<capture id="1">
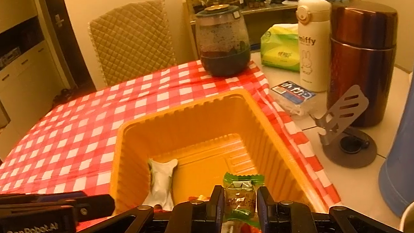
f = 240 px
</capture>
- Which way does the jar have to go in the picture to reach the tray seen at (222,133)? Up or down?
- down
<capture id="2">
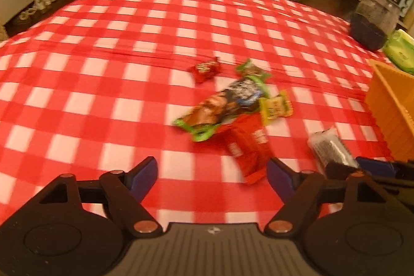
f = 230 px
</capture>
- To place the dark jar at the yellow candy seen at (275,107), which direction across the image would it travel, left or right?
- left
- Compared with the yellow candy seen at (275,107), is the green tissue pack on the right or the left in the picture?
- right
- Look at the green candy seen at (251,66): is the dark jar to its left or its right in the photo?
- right
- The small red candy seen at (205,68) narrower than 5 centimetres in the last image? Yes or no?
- yes
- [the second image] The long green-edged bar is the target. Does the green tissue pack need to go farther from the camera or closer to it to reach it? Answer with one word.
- closer
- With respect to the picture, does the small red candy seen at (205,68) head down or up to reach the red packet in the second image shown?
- down
